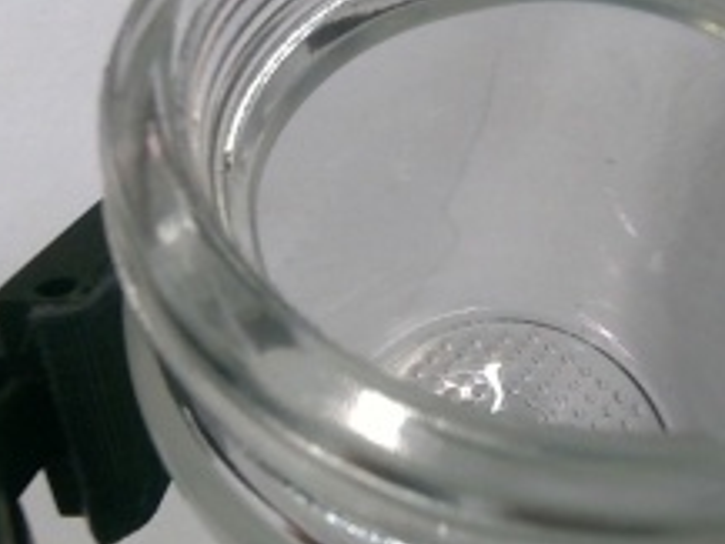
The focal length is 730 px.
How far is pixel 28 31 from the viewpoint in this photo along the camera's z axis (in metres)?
0.264

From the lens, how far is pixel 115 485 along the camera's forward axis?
8.5 cm

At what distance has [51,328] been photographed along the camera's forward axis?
78mm

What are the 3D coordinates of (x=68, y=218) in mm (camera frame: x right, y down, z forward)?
(-83, -15, 224)

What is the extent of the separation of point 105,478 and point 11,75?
209 mm

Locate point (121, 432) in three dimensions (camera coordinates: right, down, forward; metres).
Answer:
(-0.025, 0.017, 0.083)

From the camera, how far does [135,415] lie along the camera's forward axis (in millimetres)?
83

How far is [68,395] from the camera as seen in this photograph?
79 mm

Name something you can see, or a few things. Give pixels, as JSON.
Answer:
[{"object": "clear glass jar", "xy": [606, 415]}]

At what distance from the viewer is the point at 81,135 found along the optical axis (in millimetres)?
239

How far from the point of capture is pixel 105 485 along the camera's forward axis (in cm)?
8.4

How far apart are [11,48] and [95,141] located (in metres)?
0.053

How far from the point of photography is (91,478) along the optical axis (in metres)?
0.083
